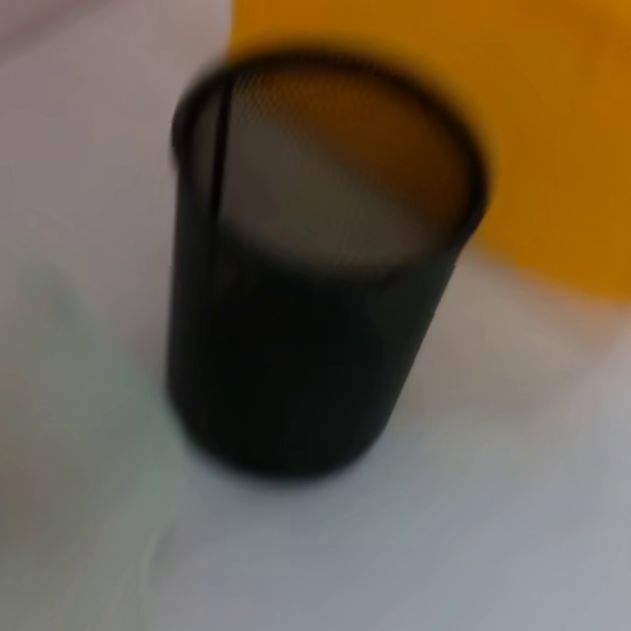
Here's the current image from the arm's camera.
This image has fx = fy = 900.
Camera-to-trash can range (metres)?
0.283 metres or so.
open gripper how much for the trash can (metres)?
Around 0.075 metres, I'd say.
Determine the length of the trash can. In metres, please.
Approximately 0.127 metres.
